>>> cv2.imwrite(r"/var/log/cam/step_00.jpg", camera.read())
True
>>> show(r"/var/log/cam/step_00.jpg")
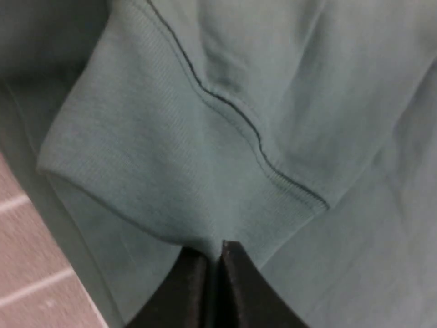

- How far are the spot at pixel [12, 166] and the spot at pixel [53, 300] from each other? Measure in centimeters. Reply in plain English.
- Approximately 6.3 cm.
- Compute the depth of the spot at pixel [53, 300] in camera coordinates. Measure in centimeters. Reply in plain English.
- I'd estimate 18.3 cm.
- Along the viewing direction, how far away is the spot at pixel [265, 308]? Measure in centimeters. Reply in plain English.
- Around 8.1 cm.
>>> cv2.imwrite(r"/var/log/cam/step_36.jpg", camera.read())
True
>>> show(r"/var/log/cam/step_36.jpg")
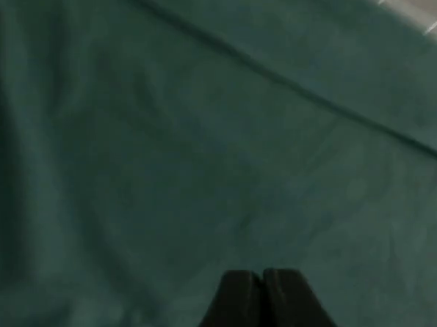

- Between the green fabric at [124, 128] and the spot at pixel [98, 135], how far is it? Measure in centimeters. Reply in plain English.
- Somewhere around 1.7 cm.
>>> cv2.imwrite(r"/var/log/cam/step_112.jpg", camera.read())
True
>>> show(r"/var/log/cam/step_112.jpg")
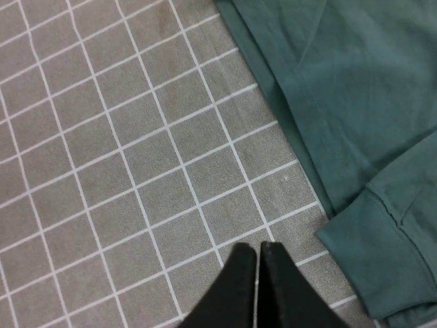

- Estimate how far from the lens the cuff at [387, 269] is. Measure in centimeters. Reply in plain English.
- Estimated at 30.8 cm.
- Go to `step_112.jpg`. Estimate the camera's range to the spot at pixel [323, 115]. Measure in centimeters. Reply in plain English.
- Looks like 34.5 cm.
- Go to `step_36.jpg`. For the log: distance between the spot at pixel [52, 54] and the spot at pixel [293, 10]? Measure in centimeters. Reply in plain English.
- The distance is about 18.6 cm.
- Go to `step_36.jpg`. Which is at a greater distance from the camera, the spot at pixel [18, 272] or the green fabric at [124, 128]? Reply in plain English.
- The green fabric at [124, 128] is more distant.
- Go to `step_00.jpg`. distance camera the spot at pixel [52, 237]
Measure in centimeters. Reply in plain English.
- About 18.0 cm from the camera.
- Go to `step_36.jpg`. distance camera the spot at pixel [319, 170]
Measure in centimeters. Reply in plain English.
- 42.5 cm from the camera.
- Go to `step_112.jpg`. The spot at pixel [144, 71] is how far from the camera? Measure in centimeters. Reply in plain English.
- Around 39.5 cm.
